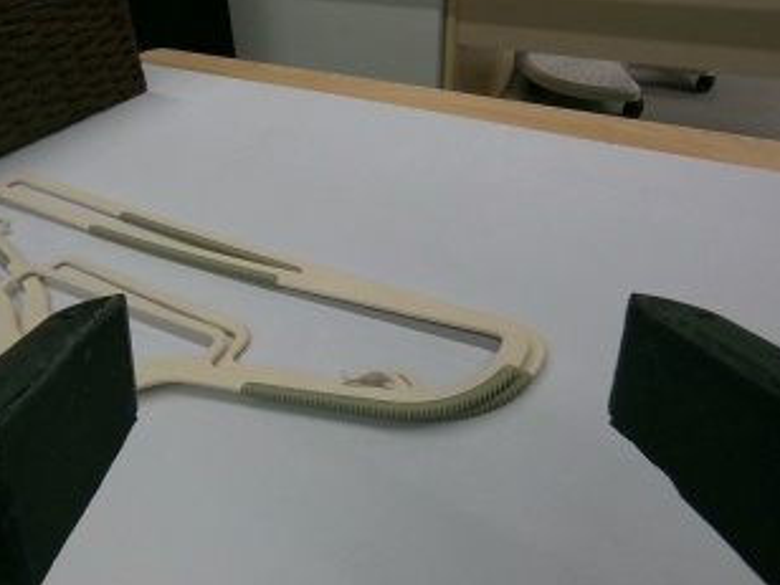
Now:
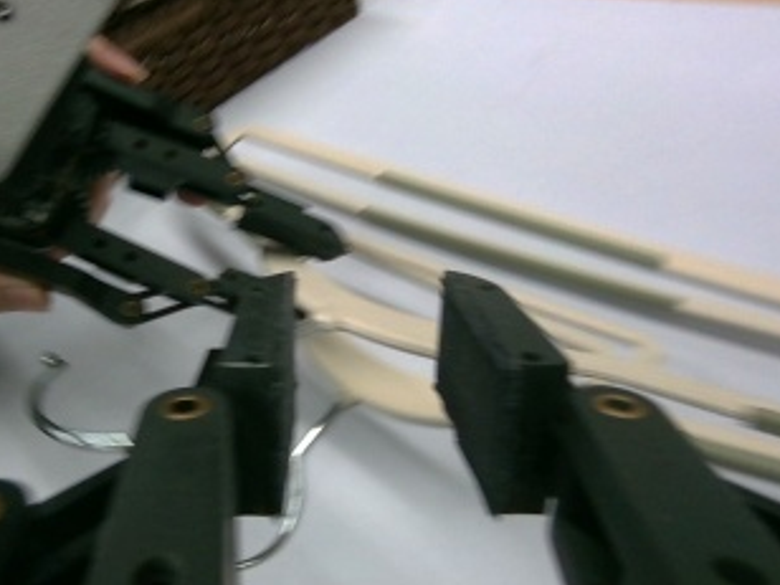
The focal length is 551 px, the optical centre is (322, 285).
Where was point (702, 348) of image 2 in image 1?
[307, 327]
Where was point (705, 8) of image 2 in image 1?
[387, 109]
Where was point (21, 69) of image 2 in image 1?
out of view
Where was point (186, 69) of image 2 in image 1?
out of view
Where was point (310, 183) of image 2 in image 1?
[64, 219]
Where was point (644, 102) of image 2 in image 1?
[328, 169]
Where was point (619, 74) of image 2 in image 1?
[318, 149]
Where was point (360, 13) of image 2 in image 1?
[147, 91]
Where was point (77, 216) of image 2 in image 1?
moved
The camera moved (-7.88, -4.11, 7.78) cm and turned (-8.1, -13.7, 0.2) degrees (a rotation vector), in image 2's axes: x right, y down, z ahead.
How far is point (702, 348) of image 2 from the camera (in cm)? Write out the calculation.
Match in image 1: (307, 327)
Lens distortion: small
Without the rotation = (307, 327) rotated by (8.1, 13.7, -0.2) degrees = (441, 248)
Disparity in x = 441 − 702 = -261 px
Pixels from centre = 441 − 322 = 119 px
Depth = (focal length × move right − pixels from centre × move ahead) / disparity = (551 × (-7.88) − 119 × 7.78) / (-261) = (-4341.88 − 925.82) / (-261) = -5267.7 / (-261) = 20.2 cm
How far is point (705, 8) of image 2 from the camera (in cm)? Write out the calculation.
Match in image 1: (387, 109)
Lens distortion: small
Without the rotation = (387, 109) rotated by (8.1, 13.7, -0.2) degrees = (535, 3)
Disparity in x = 535 − 705 = -170 px
Pixels from centre = 535 − 322 = 213 px
Depth = (focal length × move right − pixels from centre × move ahead) / disparity = (551 × (-7.88) − 213 × 7.78) / (-170) = (-4341.88 − 1657.14) / (-170) = -5999.02 / (-170) = 35.3 cm
